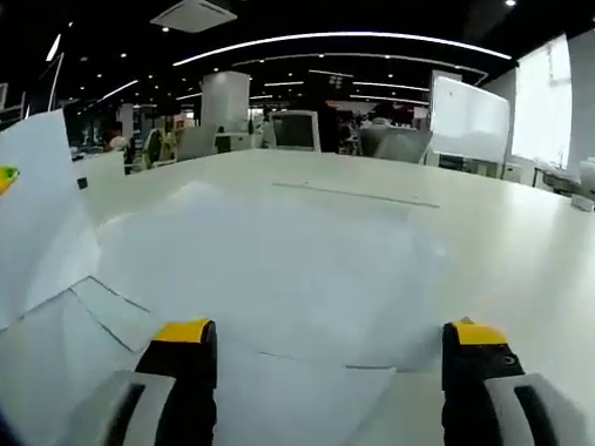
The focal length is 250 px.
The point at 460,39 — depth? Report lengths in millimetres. It's 2504 millimetres away.
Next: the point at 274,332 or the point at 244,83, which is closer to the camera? The point at 274,332, I think.
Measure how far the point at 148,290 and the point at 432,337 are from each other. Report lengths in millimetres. It's about 184 millimetres.
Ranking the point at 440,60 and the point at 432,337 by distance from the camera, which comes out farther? It's the point at 440,60.
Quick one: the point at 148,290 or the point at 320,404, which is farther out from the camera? The point at 148,290 is deeper.
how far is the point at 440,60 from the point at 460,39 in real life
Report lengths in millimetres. I'd say 1281 millimetres.
